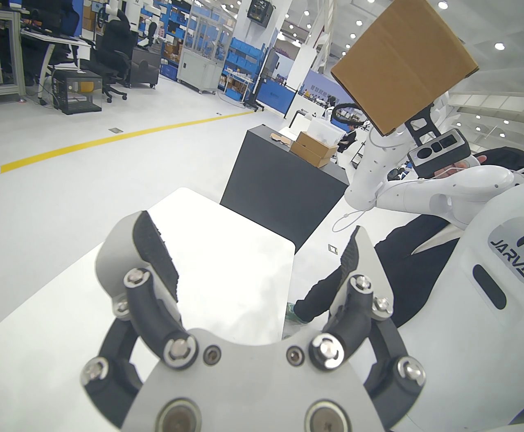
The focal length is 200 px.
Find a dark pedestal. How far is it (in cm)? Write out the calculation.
Pixel: (273, 188)
Opposite edges: (237, 157), (326, 215)
Apparent span = √((326 - 237)² + (215 - 157)²) = 106 px
Actual span ≈ 71.0 cm
Distance from the camera = focal length · actual span / apparent span = 200 · 71.0 / 106 = 134.0 cm
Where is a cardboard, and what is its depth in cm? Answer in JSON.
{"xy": [408, 59], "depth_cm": 14.0}
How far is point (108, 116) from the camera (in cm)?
242.7
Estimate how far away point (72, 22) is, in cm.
185.7
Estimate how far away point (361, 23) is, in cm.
528.5
